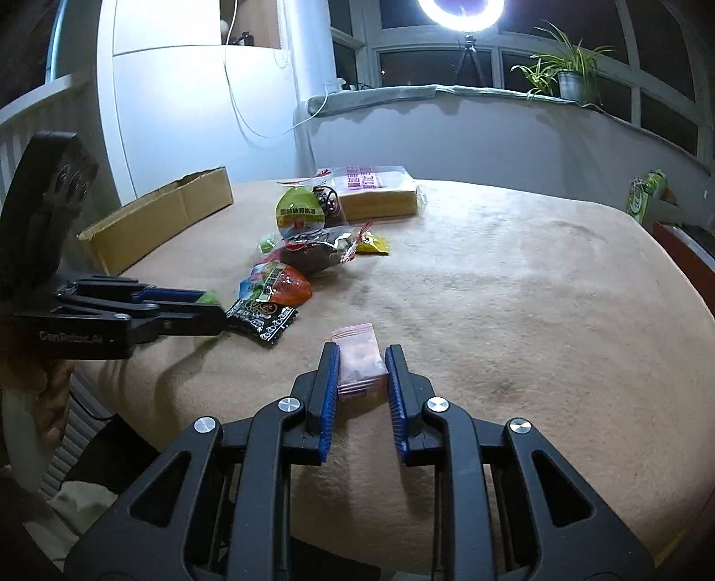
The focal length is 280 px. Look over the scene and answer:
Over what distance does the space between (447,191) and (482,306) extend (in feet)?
0.803

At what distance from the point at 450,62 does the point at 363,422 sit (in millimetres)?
1672

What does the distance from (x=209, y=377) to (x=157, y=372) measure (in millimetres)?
43

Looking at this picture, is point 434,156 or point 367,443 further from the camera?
point 434,156

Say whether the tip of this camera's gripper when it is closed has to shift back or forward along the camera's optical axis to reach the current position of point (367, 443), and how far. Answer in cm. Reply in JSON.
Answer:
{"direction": "back", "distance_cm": 3.3}

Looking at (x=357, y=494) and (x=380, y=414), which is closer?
(x=357, y=494)

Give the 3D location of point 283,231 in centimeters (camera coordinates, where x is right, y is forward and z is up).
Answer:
(-6.1, 21.9, 4.2)

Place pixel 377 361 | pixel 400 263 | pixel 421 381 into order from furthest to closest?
pixel 400 263, pixel 377 361, pixel 421 381

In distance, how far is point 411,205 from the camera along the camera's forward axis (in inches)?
11.08

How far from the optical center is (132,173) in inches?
14.60

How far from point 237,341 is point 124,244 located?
26.1cm

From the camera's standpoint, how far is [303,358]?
13.7 cm

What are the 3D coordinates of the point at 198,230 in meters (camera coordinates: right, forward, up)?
(-0.220, 0.329, 0.071)

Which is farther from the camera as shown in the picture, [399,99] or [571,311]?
[399,99]

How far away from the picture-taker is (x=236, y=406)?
0.113m

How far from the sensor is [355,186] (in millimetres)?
281

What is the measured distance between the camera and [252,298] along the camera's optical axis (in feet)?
0.523

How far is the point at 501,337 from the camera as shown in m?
0.133

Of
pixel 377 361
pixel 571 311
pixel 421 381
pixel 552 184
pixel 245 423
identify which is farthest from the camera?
pixel 552 184

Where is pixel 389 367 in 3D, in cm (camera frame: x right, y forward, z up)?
(1.2, 10.4, -3.3)

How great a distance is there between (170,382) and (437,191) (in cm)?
36.2

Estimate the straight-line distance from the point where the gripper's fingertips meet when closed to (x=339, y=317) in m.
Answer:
0.037

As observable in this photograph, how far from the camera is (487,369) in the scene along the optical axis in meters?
0.117

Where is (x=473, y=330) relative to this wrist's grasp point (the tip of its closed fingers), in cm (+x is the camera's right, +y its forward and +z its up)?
(6.1, 1.1, 1.0)

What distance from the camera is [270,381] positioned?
12.6 cm

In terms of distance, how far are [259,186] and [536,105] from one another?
753 millimetres

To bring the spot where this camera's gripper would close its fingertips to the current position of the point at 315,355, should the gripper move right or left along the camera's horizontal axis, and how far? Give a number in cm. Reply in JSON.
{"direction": "left", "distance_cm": 2.4}
